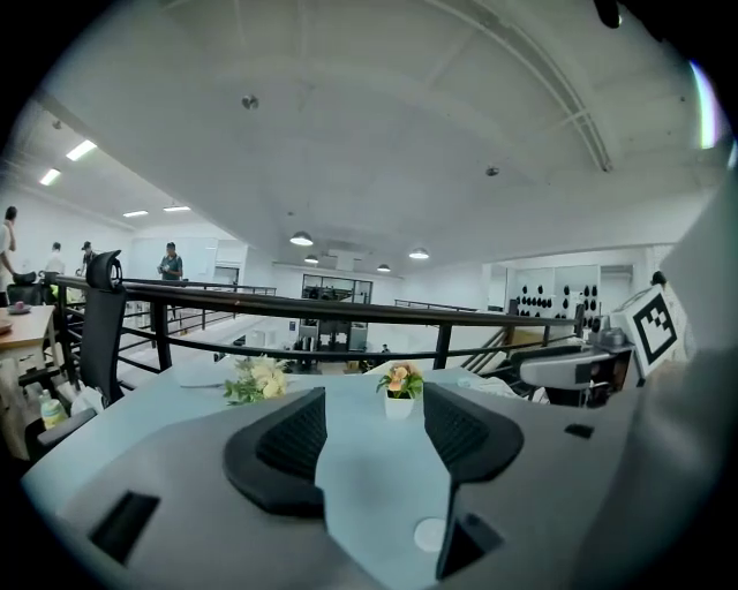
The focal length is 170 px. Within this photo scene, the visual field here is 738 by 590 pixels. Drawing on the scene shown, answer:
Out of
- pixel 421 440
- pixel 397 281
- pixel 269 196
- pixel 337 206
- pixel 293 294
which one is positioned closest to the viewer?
pixel 421 440

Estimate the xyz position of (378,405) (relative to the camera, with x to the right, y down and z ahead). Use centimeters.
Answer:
(1.9, 29.8, 44.6)

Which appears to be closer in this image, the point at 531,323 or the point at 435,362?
the point at 435,362

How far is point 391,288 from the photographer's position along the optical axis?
684.9cm

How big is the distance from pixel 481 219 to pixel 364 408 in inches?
171.09

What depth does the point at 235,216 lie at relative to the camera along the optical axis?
2.774 m

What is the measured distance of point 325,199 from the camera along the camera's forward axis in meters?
3.567

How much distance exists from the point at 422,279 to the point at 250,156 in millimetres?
5708

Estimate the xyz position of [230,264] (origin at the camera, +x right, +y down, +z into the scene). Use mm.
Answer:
(-3841, -943, 3902)

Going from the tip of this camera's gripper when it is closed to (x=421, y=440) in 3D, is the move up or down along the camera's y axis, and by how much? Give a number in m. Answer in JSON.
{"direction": "down", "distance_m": 0.258}

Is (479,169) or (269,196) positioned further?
(269,196)

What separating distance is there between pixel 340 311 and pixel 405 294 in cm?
612.0

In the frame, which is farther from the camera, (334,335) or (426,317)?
(334,335)

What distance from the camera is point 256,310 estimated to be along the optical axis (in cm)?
60.6

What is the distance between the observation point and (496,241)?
3.170 meters

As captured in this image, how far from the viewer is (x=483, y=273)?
402.1 centimetres

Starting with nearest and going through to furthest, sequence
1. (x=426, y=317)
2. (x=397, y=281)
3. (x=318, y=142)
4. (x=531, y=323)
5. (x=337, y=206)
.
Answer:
(x=426, y=317) < (x=531, y=323) < (x=318, y=142) < (x=337, y=206) < (x=397, y=281)

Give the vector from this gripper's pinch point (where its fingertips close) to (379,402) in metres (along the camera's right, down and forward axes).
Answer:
(0.014, 0.245, 0.347)

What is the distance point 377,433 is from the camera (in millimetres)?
331

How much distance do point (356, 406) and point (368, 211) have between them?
4.397m

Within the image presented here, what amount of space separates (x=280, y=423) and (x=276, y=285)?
661.5cm

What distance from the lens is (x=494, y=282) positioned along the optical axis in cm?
420.4

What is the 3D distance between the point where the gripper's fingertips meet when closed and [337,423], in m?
0.351

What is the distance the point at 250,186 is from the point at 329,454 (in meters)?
3.977

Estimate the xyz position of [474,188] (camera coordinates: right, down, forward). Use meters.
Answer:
(1.922, -2.090, 2.673)

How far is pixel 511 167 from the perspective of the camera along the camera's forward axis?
1914mm

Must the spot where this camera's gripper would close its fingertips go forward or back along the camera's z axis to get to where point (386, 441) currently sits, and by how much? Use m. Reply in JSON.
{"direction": "forward", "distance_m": 0.198}
